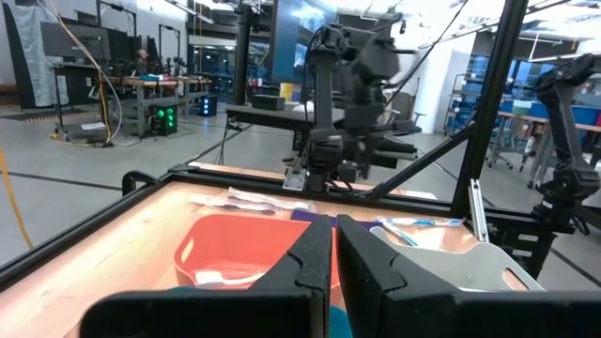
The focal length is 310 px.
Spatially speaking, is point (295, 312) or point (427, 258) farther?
point (427, 258)

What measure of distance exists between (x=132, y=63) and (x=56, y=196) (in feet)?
7.645

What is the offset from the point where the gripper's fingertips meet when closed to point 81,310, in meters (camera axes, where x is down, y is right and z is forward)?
(0.137, -0.262, 0.232)

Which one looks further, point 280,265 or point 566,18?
point 566,18

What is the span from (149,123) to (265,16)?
11.457 ft

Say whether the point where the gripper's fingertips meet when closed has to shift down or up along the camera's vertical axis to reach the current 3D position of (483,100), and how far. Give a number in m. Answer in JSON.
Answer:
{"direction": "up", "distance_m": 0.179}

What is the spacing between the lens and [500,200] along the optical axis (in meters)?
3.238

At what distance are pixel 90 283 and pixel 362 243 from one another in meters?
0.434

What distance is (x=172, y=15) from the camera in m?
4.751

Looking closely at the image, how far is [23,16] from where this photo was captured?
3.606 metres

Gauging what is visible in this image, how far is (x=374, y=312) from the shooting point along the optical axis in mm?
66

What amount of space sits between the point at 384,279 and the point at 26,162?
3813mm

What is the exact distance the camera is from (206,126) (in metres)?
5.167

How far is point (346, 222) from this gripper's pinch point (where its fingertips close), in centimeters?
1.3

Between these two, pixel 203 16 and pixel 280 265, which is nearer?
pixel 280 265

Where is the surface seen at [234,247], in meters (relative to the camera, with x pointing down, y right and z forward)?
(0.108, -0.099, 0.440)

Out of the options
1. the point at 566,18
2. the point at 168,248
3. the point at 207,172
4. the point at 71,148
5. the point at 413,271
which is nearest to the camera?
the point at 413,271

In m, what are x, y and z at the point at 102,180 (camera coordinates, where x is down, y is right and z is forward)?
(0.073, -1.766, 2.666)

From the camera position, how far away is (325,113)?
2.387 feet

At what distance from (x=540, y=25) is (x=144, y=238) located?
595.3 cm

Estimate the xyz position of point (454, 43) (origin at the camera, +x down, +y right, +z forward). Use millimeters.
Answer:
(-1970, 2324, 4619)

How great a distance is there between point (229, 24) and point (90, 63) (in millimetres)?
2190

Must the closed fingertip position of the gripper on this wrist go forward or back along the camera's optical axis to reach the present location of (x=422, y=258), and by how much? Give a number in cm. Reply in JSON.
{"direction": "forward", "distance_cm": 33.7}

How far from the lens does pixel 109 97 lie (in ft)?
12.813

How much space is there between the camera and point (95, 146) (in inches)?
139.35

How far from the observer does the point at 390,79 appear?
0.474 m

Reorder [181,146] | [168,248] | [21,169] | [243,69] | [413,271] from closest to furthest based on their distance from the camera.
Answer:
1. [413,271]
2. [168,248]
3. [243,69]
4. [21,169]
5. [181,146]
